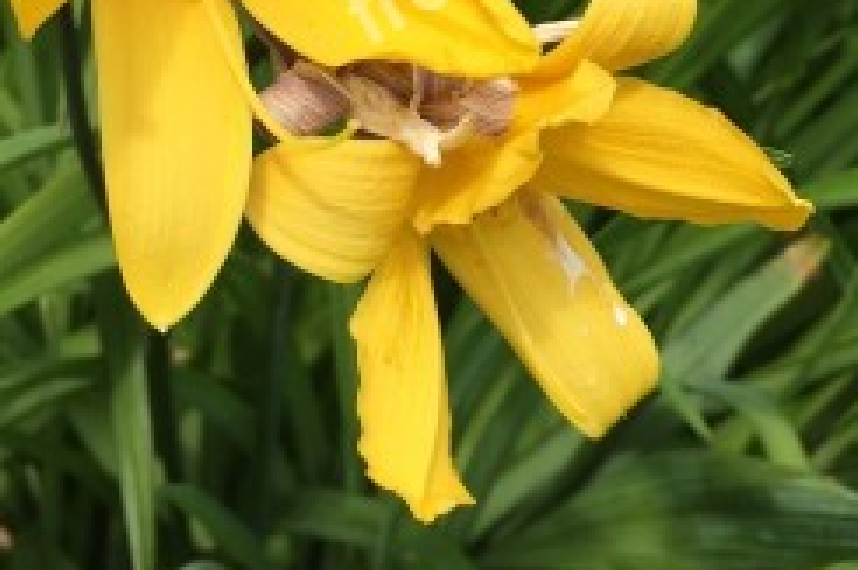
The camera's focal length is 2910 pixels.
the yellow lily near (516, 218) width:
6.8 centimetres.
